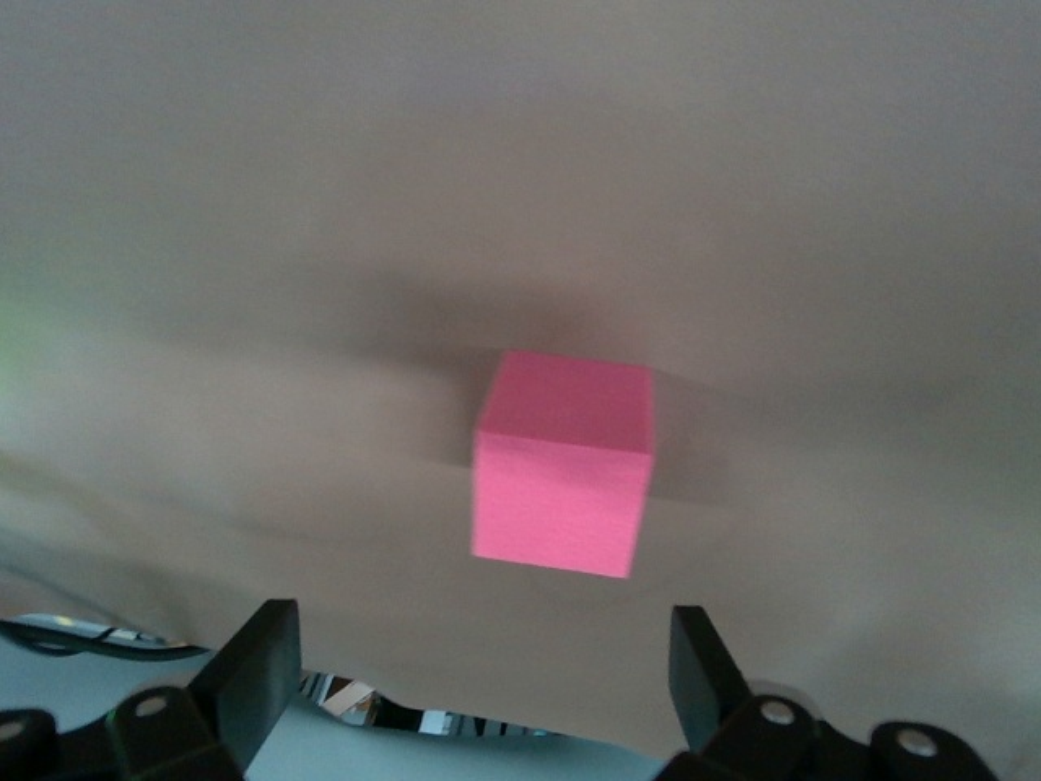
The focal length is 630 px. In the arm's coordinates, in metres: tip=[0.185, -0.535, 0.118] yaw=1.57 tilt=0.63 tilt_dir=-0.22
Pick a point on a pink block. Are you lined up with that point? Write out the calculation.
Pink block: pixel (565, 427)
Where the gripper would land if lowered vertically: (522, 462)
Offset right in the image ≈ 0.013 m
Offset up in the image ≈ 0.008 m
Image right, in the arm's axes = (cos(yaw), sin(yaw)) = (cos(1.57), sin(1.57)) = (0.001, 1.000)
Image up, in the arm's axes = (-sin(yaw), cos(yaw)) = (-1.000, 0.001)
Move = offset right * image right + offset up * image up = 0.013 * (0.001, 1.000) + 0.008 * (-1.000, 0.001) = (-0.008, 0.013) m
New position = tip + move = (0.185, -0.535) + (-0.008, 0.013) = (0.177, -0.522) m
Length of the move = sqrt((-0.008)^2 + 0.013^2) = 0.015 m
Lined up (within 0.02 m)? 0.015 < 0.02, so yes
